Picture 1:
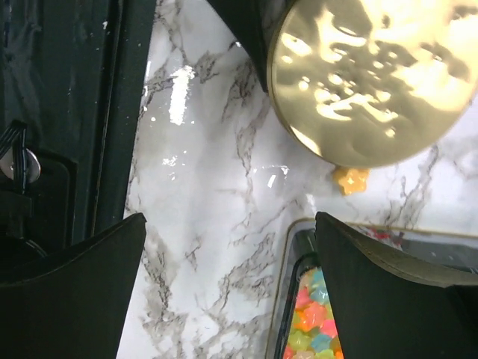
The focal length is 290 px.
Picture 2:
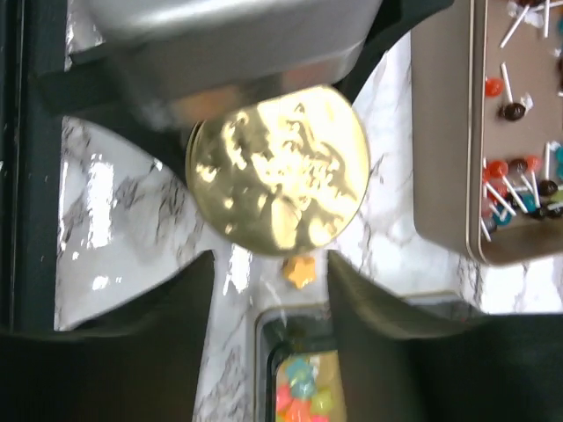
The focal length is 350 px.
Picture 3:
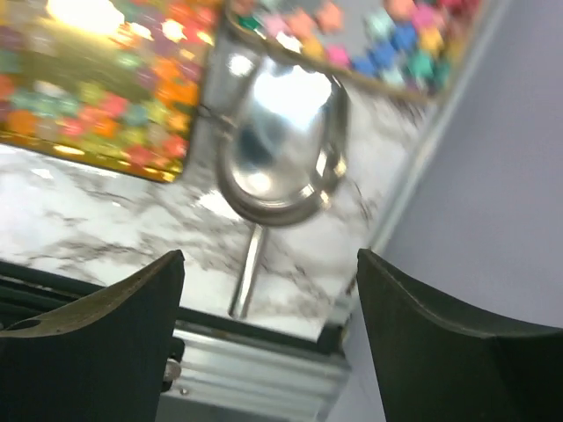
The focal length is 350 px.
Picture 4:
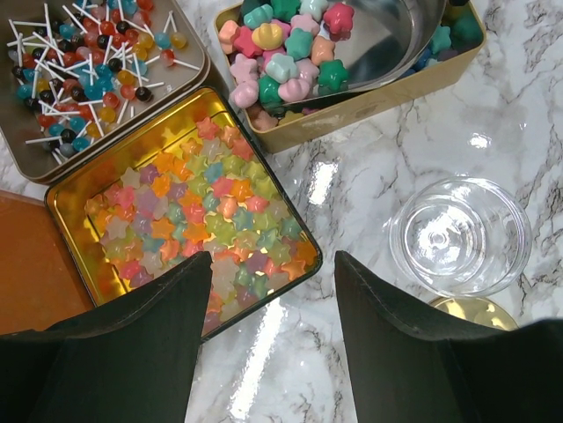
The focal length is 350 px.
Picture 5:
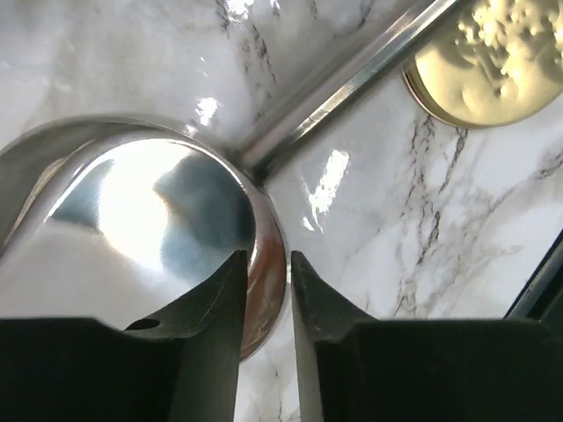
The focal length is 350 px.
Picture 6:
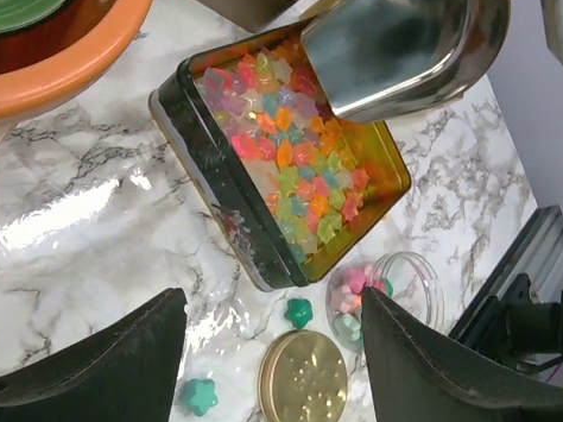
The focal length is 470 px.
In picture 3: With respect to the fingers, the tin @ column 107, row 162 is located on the left.
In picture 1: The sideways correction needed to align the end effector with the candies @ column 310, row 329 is 6.5 centimetres right.
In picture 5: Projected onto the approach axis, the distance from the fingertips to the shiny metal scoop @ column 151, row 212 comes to 2.2 centimetres.
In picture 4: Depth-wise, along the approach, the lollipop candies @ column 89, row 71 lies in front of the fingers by 24.1 centimetres.
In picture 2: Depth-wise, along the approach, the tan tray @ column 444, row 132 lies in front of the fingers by 9.0 centimetres.
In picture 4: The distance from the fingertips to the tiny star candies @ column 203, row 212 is 17.0 centimetres.
